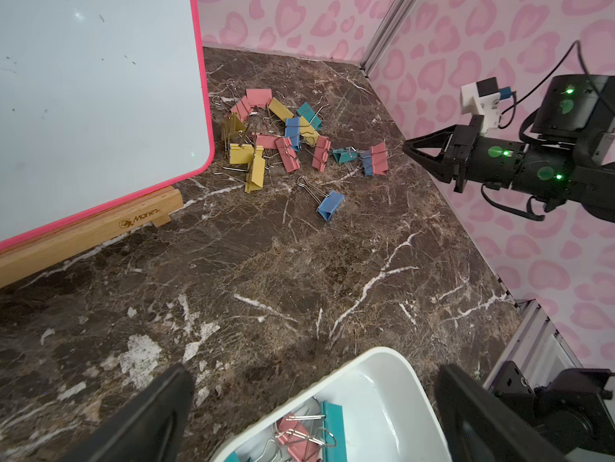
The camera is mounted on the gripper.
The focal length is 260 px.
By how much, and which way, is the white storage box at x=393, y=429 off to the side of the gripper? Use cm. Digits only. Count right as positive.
+9.7

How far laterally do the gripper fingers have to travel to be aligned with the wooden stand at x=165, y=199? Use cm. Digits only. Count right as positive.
-14.9

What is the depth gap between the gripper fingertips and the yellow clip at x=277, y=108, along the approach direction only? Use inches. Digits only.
17.3

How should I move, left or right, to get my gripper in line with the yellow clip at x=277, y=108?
left

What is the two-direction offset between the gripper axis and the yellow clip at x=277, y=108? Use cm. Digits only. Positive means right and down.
(-6.5, -6.1)

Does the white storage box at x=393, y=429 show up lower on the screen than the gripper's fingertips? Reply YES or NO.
YES

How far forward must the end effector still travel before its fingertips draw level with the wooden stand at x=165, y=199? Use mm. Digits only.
181

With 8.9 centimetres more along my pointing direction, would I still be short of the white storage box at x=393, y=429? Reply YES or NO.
YES

